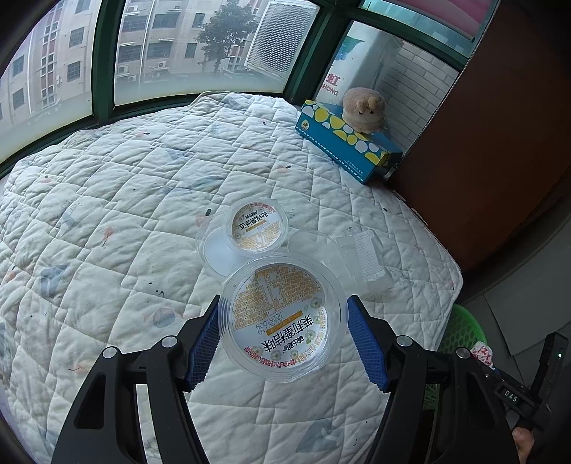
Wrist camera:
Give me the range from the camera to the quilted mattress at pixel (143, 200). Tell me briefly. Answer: About 246 millimetres from the camera.
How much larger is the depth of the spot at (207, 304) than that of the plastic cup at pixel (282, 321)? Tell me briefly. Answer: That's about 93 millimetres.
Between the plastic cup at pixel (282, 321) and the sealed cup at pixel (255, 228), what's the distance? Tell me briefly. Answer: Around 147 millimetres, point to point.
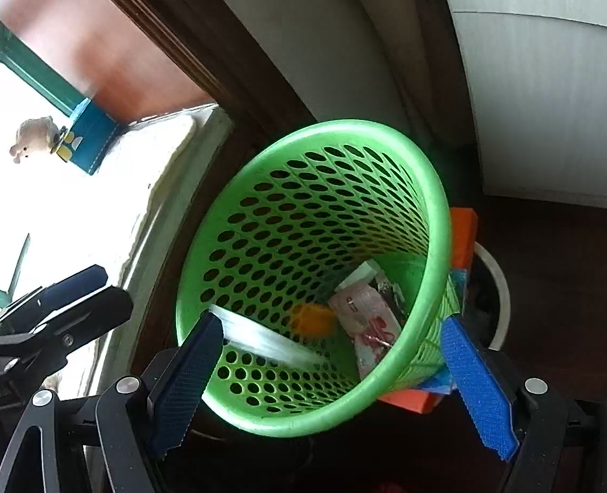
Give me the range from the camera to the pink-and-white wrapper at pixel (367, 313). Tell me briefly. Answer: About 417 millimetres from the camera.
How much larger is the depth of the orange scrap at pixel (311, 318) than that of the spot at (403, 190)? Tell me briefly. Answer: That's about 128 millimetres.
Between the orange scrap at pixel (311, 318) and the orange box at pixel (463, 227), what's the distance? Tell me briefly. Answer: Around 249 millimetres, point to point.
